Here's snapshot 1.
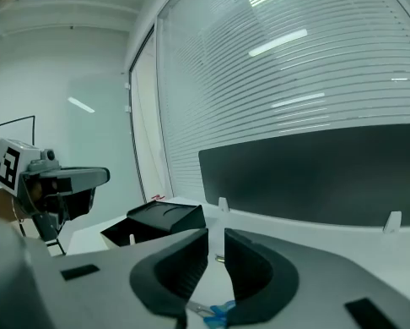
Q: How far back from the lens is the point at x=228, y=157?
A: 0.433 m
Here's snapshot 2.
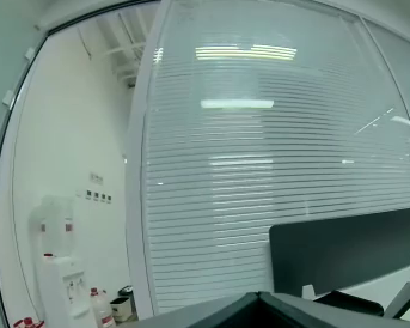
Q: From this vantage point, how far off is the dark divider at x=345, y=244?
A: 0.407 m
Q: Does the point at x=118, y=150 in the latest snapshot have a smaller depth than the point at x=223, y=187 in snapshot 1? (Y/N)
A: N
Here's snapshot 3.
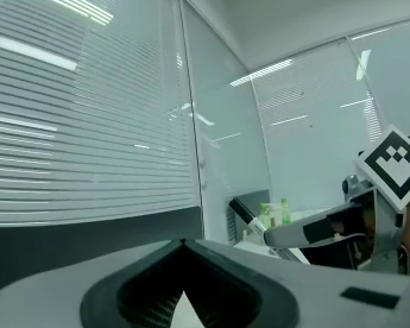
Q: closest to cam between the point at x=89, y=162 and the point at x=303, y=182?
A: the point at x=89, y=162
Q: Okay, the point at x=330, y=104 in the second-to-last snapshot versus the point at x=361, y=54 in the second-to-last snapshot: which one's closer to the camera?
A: the point at x=330, y=104 in the second-to-last snapshot
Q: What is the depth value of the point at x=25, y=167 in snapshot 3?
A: 0.251 m
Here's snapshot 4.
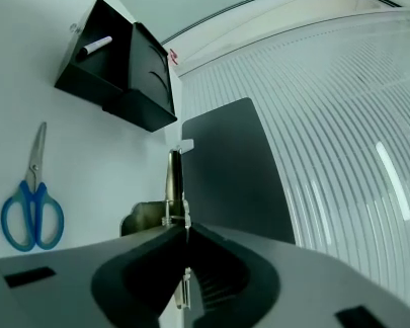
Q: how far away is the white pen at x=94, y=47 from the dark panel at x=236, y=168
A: 0.399 m
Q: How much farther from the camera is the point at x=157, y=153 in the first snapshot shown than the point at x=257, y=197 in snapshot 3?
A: 0.696 m
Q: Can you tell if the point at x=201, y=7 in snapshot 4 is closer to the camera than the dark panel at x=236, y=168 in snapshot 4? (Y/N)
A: N
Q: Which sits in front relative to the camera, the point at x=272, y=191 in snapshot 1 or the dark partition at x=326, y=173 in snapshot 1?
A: the dark partition at x=326, y=173 in snapshot 1
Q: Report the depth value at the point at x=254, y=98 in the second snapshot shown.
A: 0.643 m
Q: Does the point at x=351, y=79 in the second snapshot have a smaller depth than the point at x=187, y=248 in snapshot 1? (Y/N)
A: N
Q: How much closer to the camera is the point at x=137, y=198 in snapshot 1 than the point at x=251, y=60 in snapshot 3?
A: 0.340 m
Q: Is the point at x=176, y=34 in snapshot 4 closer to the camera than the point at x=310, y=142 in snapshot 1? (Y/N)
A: N
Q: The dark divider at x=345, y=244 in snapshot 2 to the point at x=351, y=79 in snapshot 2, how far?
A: 0.764 m
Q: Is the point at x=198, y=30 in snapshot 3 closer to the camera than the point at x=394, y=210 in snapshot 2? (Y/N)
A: N
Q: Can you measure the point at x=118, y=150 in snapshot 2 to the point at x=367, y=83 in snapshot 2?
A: 2.939 m
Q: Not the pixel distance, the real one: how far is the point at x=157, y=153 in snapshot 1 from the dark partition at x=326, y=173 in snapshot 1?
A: 2.031 m
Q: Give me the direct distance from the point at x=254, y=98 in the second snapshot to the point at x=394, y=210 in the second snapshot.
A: 0.717 m
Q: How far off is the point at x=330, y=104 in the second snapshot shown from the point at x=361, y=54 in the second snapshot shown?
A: 0.547 m
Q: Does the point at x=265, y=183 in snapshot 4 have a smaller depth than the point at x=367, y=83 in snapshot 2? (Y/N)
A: Y
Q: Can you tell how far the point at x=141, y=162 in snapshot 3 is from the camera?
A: 0.513 m
